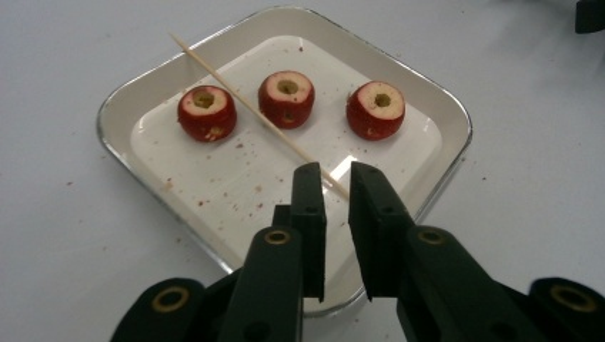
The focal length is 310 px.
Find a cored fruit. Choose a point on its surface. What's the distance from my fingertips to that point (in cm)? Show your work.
Where the fingertips would meet: at (329, 191), depth ≈ 11.4 cm
Cored fruit: at (207, 106), depth ≈ 15.8 cm
Ahead = object depth − fingertip depth = 15.8 − 11.4 = 4.4 cm
Right of the fingertips ≈ -5.8 cm
Down from the fingertips ≈ -4.1 cm
Distance = √(ahead² + right² + down²) = √(4.4² + (-5.8)² + (-4.1)²) = 8.4 cm
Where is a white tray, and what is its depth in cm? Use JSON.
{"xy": [221, 181], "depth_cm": 15.0}
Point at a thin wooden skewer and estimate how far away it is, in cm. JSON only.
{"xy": [306, 156], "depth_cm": 16.2}
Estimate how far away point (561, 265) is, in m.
0.148
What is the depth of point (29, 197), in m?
0.141
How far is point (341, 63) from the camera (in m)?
0.203
